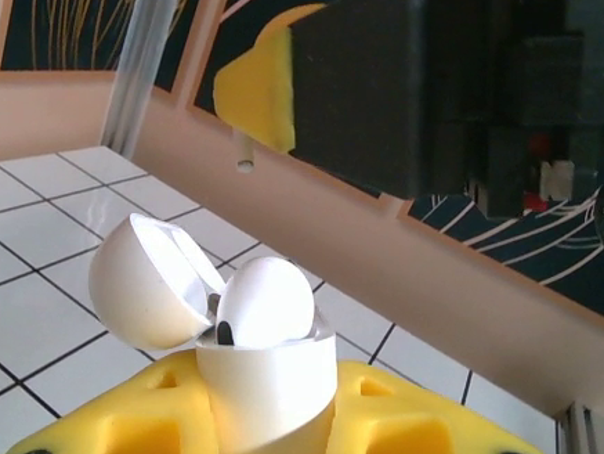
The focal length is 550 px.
nearer item, the point at column 290, row 107 vs the point at column 271, row 191:
the point at column 290, row 107
camera range to the point at column 469, row 421:
72 mm
closer one (the point at column 530, row 157, the point at column 310, row 176):
the point at column 530, row 157
depth reading for the point at column 521, row 378:
720 mm
the point at column 557, row 432 distance from viewpoint:
628 mm
Euclidean the point at column 310, row 176–the point at column 521, row 378:
371 mm
